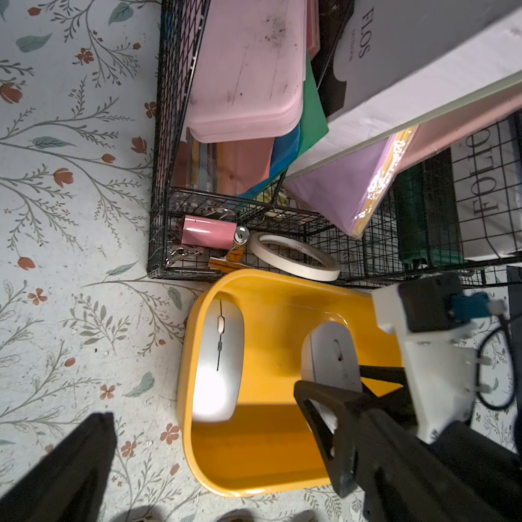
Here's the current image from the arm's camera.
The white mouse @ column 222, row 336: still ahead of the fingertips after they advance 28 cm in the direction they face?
nope
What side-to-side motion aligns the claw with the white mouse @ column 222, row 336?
left by 0.9 cm
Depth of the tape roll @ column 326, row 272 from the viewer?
26.1 cm
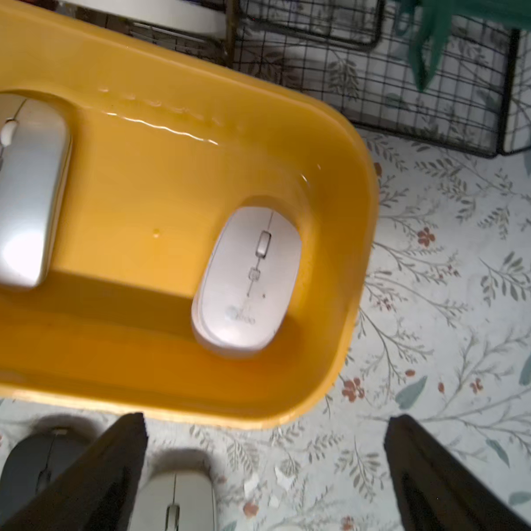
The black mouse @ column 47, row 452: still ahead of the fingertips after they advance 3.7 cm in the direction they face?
yep
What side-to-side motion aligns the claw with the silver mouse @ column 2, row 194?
left by 15.2 cm
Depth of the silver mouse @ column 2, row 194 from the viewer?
16.8 cm
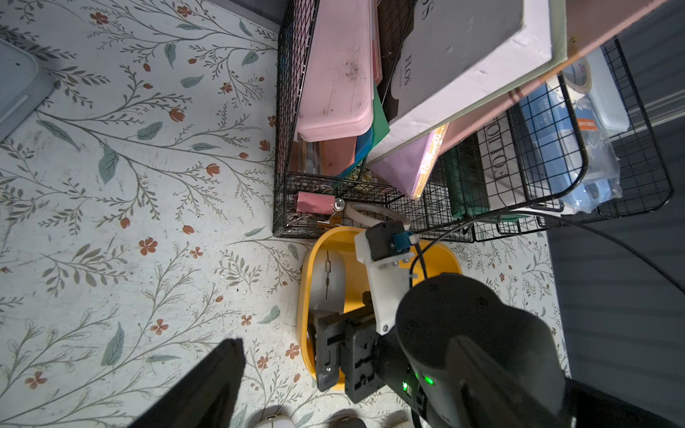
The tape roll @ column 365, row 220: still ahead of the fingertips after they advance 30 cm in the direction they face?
nope
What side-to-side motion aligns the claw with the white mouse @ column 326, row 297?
left by 1.9 cm
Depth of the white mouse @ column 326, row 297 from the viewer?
29.9 cm
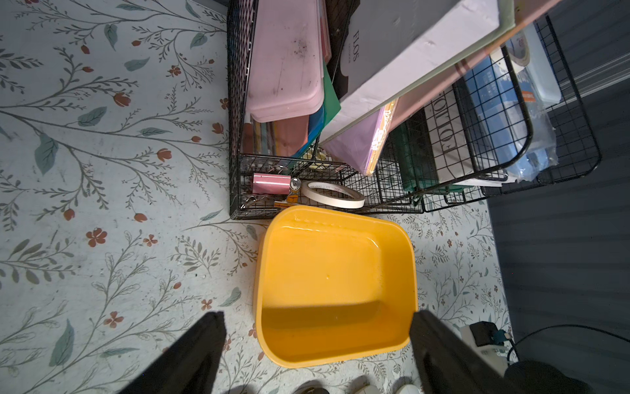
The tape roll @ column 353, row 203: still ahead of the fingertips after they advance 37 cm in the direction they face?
nope
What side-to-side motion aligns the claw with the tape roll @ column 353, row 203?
right by 5.0 cm
